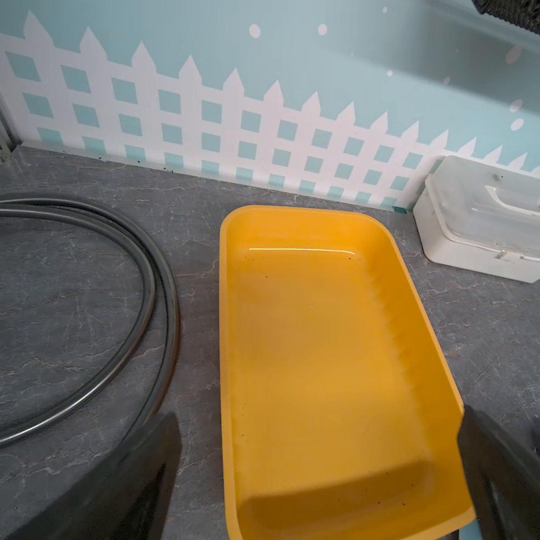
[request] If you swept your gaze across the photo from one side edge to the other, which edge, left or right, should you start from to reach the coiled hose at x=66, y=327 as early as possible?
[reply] left
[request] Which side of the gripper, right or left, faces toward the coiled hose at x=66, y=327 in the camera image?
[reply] left
